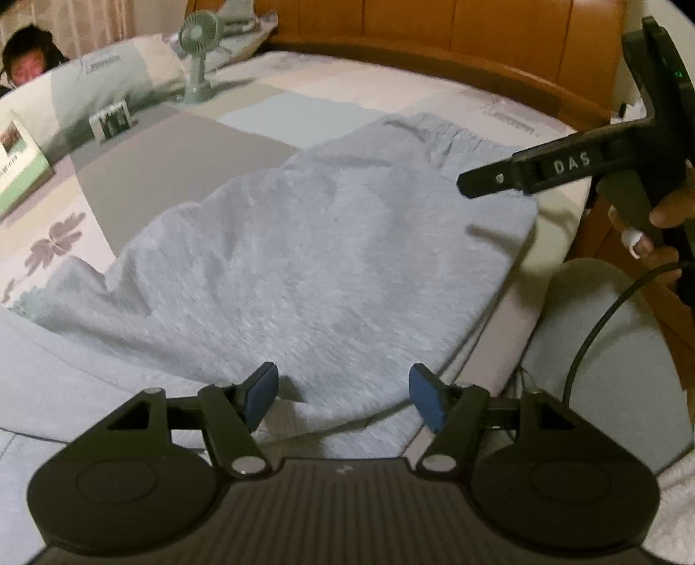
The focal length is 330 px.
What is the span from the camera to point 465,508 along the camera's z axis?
0.045 m

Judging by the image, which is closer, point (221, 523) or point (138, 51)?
point (221, 523)

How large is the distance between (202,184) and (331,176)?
0.487ft

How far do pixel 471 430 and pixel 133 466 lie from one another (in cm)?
8.0

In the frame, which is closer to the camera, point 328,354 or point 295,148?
point 328,354

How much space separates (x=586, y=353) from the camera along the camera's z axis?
185 millimetres

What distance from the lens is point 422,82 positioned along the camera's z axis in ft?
1.861

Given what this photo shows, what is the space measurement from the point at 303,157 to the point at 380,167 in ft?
0.267

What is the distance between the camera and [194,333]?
0.203m

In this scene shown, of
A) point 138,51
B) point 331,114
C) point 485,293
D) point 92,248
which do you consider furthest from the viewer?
point 138,51

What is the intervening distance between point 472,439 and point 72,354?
273mm

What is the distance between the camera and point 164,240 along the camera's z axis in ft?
0.816

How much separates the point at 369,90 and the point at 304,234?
434 mm

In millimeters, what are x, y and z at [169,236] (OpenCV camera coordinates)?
(-151, -49, 252)

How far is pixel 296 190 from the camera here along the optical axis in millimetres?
288

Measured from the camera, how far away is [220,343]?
0.651ft

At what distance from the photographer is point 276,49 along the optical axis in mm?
848

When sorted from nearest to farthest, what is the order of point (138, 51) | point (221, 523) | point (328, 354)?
point (221, 523) < point (328, 354) < point (138, 51)

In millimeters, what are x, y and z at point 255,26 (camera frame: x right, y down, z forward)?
(-282, -867, 761)

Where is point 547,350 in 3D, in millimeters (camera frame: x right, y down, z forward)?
(161, 45, 215)

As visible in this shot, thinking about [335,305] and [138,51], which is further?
[138,51]

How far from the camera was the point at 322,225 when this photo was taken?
0.263 meters

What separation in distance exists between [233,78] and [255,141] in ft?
1.487
